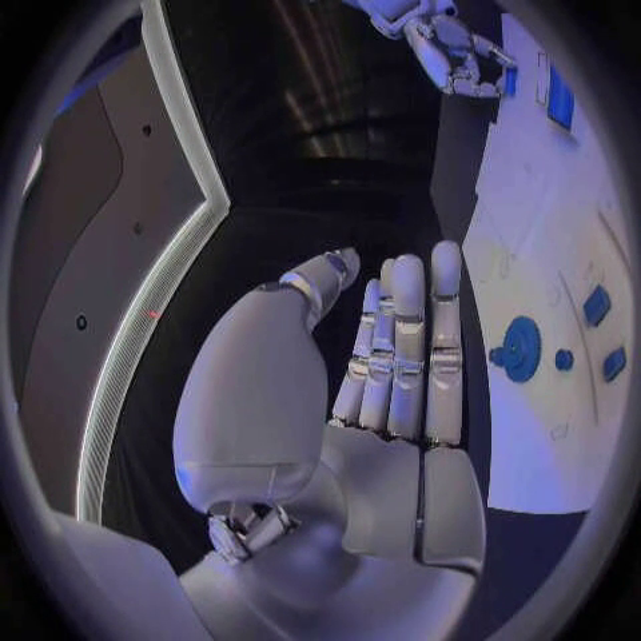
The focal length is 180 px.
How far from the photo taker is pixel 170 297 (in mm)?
947

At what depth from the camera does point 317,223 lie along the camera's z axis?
89.4 cm

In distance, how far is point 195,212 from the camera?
1031 mm

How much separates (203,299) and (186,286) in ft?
0.792

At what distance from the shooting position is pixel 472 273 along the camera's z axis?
28.4 cm

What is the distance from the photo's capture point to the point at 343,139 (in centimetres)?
73.5

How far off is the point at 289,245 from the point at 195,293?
60.8cm

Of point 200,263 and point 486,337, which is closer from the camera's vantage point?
point 486,337

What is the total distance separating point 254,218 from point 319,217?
0.477 m

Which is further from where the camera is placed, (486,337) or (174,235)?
(174,235)

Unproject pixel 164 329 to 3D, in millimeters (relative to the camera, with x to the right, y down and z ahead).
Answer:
(-954, 37, 849)

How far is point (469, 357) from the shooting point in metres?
0.299

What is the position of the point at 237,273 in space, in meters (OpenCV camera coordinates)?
(-0.464, -0.208, 0.901)

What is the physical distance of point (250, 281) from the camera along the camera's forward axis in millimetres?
853

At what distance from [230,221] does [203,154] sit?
0.469m

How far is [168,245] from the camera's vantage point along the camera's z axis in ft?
3.038

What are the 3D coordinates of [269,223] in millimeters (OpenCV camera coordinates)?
(-328, -473, 1010)

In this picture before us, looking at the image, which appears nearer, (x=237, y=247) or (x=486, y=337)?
(x=486, y=337)

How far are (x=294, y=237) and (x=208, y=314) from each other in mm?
549

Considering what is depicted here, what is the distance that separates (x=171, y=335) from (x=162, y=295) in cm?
26.7

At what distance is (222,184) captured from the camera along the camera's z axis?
1107 millimetres
